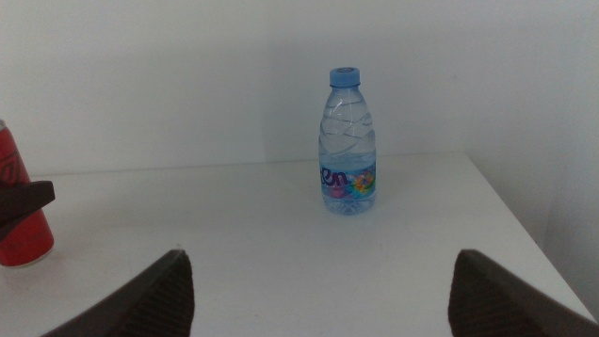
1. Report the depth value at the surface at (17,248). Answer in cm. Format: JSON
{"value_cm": 45.4}
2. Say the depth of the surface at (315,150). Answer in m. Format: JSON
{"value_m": 0.650}
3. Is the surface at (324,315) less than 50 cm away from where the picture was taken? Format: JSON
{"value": true}
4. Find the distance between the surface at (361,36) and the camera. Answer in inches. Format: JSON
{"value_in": 22.5}
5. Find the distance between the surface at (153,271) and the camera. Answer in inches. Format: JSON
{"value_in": 4.0}
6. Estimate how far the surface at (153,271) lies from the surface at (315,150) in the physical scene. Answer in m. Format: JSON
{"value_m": 0.555}
